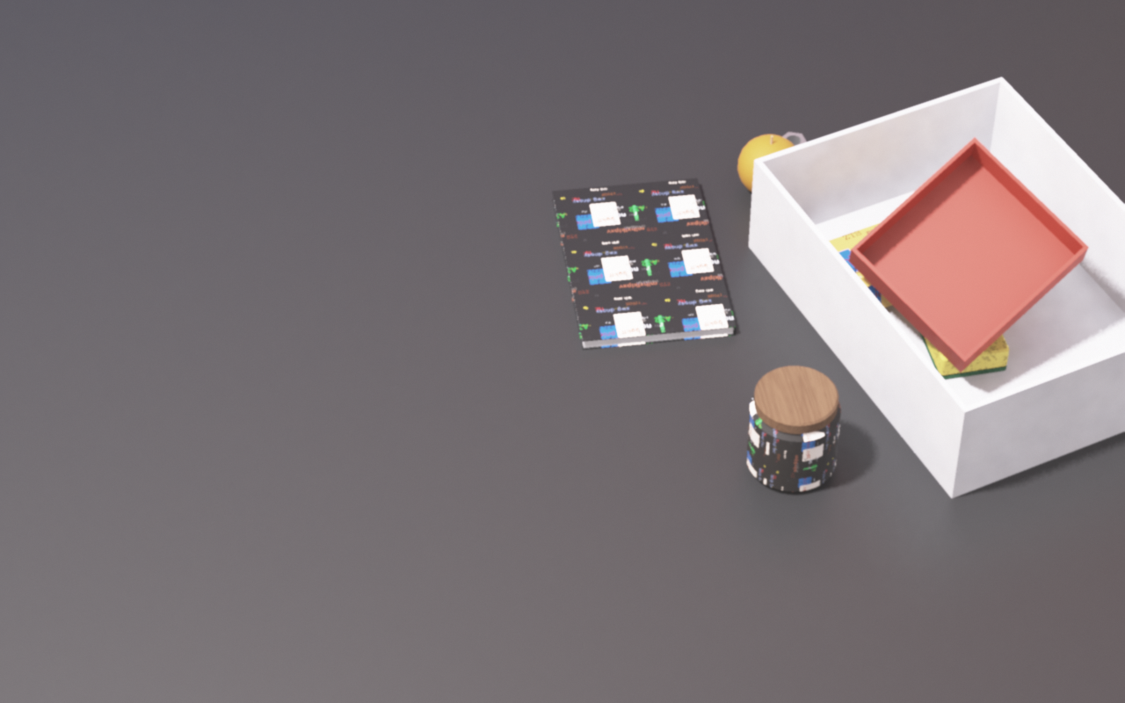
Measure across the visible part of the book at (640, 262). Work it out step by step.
Actual span ~ 15.8 cm
Endpoints: (567, 270), (717, 255)
Apparent span = sqrt((717 - 567)**2 + (270 - 255)**2) = 151 px
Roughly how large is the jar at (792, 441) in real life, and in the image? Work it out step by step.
Actual span ~ 12.0 cm
Endpoints: (789, 491), (798, 366)
Apparent span = sqrt((798 - 789)**2 + (491 - 366)**2) = 125 px
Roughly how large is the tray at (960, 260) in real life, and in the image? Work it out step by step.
Actual span ~ 18.3 cm
Endpoints: (902, 314), (1033, 193)
Apparent span = sqrt((1033 - 902)**2 + (314 - 193)**2) = 178 px
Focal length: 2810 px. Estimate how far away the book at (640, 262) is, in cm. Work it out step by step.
Depth = focal length * actual span / apparent span = 2810 * 15.8 / 151 = 294.0 cm
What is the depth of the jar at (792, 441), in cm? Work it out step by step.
Depth = focal length * actual span / apparent span = 2810 * 12.0 / 125 = 269.8 cm
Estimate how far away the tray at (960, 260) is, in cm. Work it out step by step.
Depth = focal length * actual span / apparent span = 2810 * 18.3 / 178 = 288.9 cm
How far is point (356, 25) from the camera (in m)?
3.221
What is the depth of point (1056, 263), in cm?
281.3
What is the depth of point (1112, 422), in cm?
274.7
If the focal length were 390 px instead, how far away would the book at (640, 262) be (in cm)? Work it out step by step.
Depth = focal length * actual span / apparent span = 390 * 15.8 / 151 = 40.8 cm
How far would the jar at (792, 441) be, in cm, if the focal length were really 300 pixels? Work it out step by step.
Depth = focal length * actual span / apparent span = 300 * 12.0 / 125 = 28.8 cm
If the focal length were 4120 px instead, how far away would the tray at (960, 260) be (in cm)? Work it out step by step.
Depth = focal length * actual span / apparent span = 4120 * 18.3 / 178 = 423.6 cm
